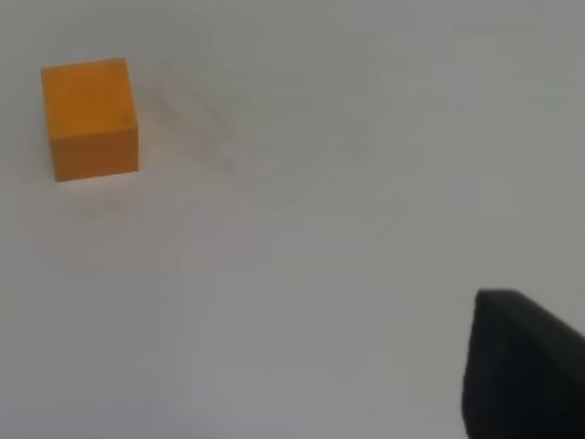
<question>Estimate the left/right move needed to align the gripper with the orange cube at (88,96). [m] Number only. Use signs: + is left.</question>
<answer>0.050</answer>
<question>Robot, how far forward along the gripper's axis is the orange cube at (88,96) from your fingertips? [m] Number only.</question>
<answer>0.238</answer>
